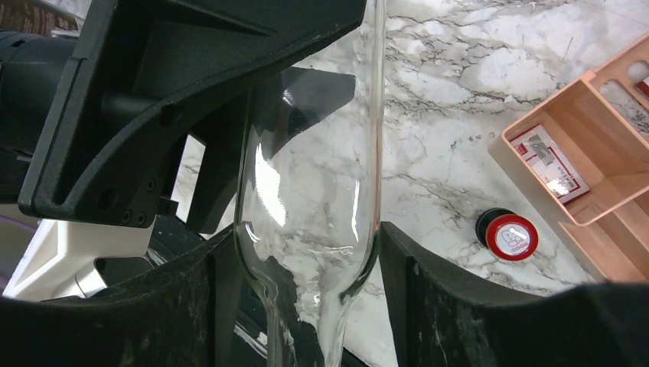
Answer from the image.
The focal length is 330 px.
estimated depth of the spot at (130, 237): 154 mm
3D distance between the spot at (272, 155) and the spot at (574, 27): 330 mm
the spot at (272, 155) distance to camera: 125 mm
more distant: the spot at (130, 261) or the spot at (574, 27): the spot at (574, 27)
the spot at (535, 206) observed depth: 300 mm
